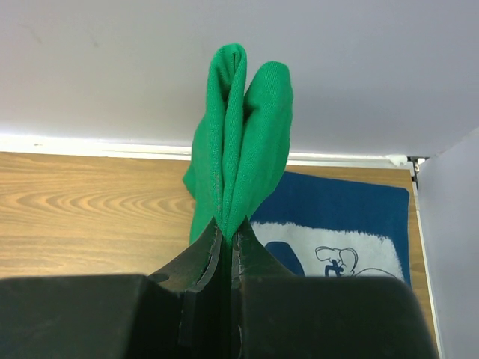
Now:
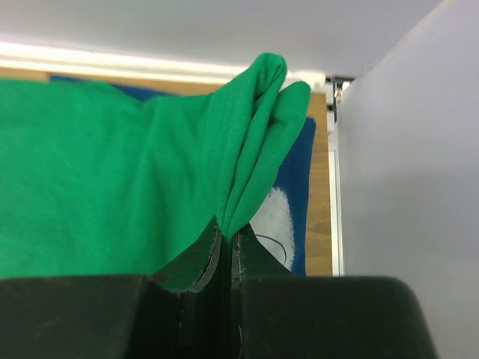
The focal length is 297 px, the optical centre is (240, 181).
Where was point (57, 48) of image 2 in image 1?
hidden
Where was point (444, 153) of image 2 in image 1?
out of view
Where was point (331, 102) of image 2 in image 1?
[413, 174]
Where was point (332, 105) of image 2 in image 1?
[414, 176]
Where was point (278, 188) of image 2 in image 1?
[387, 237]
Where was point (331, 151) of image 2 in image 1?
[417, 210]
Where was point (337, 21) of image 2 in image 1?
[420, 128]
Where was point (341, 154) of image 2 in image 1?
[424, 212]
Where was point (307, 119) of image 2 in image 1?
[400, 188]
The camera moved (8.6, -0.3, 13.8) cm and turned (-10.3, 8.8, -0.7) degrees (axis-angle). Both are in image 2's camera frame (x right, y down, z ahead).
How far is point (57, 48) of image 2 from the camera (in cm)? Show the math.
In image 1: hidden, so can't triangulate
Depth by eye ≈ 25.2 cm
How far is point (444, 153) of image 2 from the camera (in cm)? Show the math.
In image 1: out of view, so can't triangulate
Depth by eye ≈ 19.3 cm
